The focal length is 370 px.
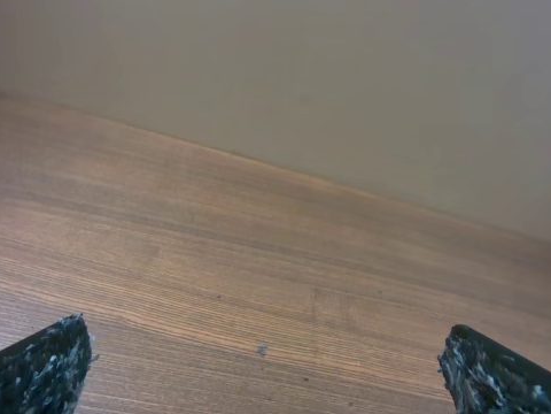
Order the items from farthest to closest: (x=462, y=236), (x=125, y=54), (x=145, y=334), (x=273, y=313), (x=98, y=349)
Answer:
1. (x=462, y=236)
2. (x=125, y=54)
3. (x=273, y=313)
4. (x=145, y=334)
5. (x=98, y=349)

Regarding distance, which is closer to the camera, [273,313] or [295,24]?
[273,313]

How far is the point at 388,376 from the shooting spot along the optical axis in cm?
31.8

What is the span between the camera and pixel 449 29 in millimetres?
523

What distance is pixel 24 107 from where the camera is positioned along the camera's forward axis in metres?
0.551

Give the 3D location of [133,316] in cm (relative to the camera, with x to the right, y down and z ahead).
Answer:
(-11.4, 8.8, 29.6)

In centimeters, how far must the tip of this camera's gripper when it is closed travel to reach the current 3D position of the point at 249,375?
20.9

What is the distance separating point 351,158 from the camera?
24.59 inches

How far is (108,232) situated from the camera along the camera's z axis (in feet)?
1.217

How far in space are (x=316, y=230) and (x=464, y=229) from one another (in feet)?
0.973

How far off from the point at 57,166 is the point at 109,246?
0.535 feet

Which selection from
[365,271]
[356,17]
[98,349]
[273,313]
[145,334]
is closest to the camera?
[98,349]

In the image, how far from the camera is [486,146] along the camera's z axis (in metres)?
0.605

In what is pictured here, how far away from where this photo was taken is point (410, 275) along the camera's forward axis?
0.462m

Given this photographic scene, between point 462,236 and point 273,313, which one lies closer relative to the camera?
point 273,313

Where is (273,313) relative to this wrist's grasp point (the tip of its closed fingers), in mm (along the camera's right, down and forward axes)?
(0, 64, 247)

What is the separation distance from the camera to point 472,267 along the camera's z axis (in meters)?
0.526

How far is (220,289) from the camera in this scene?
0.350 m

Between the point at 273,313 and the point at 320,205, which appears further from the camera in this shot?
the point at 320,205

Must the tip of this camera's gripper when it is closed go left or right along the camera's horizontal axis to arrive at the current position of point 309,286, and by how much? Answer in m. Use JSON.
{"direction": "right", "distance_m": 0.037}

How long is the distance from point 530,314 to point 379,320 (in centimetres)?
23.5

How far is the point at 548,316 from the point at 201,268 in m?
0.440

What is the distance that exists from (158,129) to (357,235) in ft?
1.186

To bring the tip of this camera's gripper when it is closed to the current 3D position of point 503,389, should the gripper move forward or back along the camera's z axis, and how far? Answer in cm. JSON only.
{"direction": "back", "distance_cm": 2.2}

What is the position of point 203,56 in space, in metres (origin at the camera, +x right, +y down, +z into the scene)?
(-0.108, -0.224, 0.555)

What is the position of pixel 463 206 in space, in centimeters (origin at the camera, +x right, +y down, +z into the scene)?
(33.3, -0.1, 66.0)

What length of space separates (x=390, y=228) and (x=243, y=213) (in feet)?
0.742
